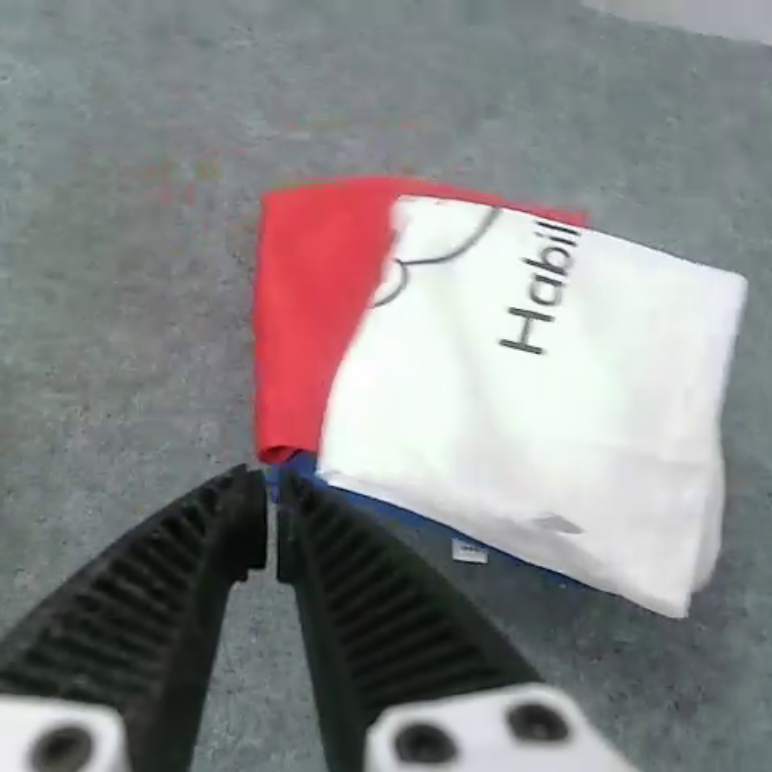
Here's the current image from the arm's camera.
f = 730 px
Input: Find the distance between the small white tag seen at (468, 554) and the white cloth seen at (533, 378). (in inches)
Output: Best guess: 3.7 inches.
Input: Planning a pinch grasp: is the white cloth seen at (533, 378) narrower than the 4 inches finger gap?
Output: no
